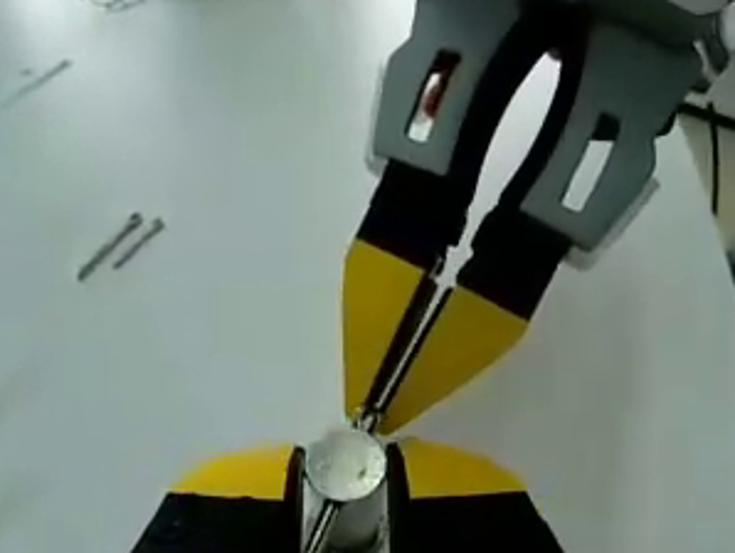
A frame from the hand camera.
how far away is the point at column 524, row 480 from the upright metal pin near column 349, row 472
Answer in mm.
91 mm

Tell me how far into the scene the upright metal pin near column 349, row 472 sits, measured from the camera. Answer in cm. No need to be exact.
12 cm

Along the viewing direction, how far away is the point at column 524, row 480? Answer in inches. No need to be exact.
7 in

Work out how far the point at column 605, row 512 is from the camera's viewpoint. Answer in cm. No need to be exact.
17 cm

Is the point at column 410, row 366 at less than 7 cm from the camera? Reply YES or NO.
NO

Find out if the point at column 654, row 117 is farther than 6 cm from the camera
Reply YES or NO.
YES

